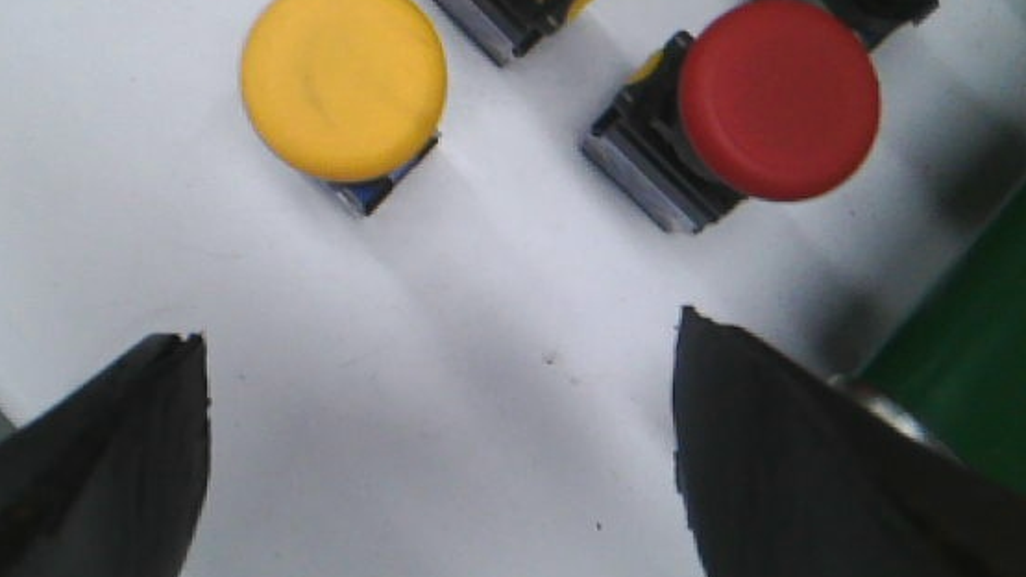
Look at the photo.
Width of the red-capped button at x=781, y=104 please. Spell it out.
Thirty-eight millimetres.

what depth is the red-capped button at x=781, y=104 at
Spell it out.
One hundred sixty-nine millimetres.

